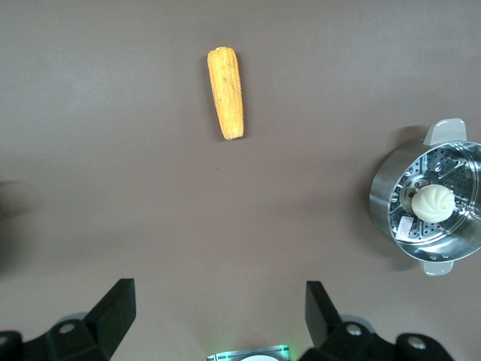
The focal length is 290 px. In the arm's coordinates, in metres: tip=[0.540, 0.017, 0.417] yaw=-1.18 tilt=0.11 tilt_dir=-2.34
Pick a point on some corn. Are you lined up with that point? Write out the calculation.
Corn: at (222, 64)
Spot straight below the gripper: (225, 165)
Offset right in the picture: about 0.001 m
Offset up in the picture: about 0.181 m
Picture right, in the arm's axes = (cos(yaw), sin(yaw)) = (cos(-1.18), sin(-1.18)) = (0.381, -0.925)
Picture up, in the arm's axes = (-sin(yaw), cos(yaw)) = (0.925, 0.381)
Move = offset right * picture right + offset up * picture up = 0.001 * (0.381, -0.925) + 0.181 * (0.925, 0.381) = (0.168, 0.068) m
Target = tip + move = (0.540, 0.017) + (0.168, 0.068) = (0.708, 0.085) m
Distance to move = sqrt(0.168^2 + 0.068^2) = 0.181 m
Lined up (within 0.02 m)? 0.181 >= 0.02, so no
